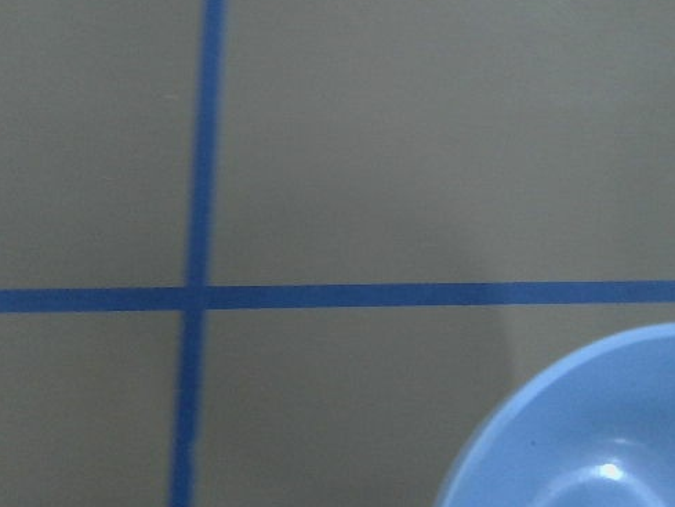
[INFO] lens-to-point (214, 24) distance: 29.2 cm
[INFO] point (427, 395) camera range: 27.4 cm
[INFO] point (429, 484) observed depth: 27.0 cm
